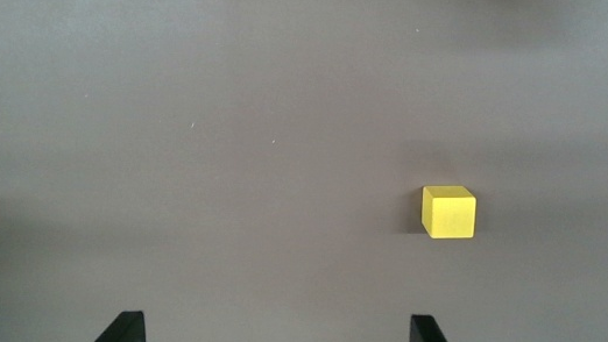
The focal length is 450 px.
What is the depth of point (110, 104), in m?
0.540
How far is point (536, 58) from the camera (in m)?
0.516
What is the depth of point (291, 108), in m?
0.537
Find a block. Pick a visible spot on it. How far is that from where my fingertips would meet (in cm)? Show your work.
Where the fingertips would meet: at (281, 326), depth ≈ 16.4 cm
Block: at (450, 206), depth ≈ 51.2 cm
Ahead = object depth - fingertip depth = 51.2 - 16.4 = 34.8 cm
Right of the fingertips ≈ 16.8 cm
Down from the fingertips ≈ -0.9 cm
Distance = sqrt(ahead^2 + right^2 + down^2) = sqrt(34.8^2 + 16.8^2 + (-0.9)^2) = 38.7 cm
